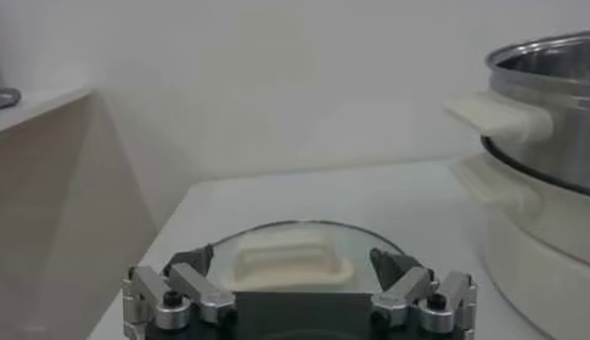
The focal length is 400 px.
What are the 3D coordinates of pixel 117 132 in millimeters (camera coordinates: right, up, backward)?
(-339, 72, -744)

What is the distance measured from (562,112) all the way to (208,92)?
1.830 feet

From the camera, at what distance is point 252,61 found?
681mm

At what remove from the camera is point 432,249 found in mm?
479

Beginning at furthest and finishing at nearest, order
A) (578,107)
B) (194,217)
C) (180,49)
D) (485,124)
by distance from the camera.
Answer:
1. (180,49)
2. (194,217)
3. (485,124)
4. (578,107)

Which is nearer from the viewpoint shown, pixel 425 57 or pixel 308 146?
pixel 425 57

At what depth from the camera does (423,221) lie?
0.535 m

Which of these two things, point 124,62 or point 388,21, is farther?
point 124,62

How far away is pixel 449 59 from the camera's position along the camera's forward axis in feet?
2.147

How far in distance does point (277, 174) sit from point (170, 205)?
0.752ft

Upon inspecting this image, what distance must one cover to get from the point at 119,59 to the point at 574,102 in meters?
0.677

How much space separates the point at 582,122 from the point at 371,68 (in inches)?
17.20

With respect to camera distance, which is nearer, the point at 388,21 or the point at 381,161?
the point at 388,21

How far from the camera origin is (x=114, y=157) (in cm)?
76.2

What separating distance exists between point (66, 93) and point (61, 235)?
0.335 m

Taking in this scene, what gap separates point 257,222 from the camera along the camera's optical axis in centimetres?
58.1

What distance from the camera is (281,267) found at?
0.407 metres

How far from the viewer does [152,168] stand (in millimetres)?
764

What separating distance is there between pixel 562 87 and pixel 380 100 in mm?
430

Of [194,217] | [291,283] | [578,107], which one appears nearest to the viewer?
[578,107]

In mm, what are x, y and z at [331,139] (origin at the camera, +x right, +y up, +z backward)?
(64, 54, -716)

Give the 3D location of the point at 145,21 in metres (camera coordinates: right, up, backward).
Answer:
(-0.259, 0.256, -0.671)

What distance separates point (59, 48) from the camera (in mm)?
699
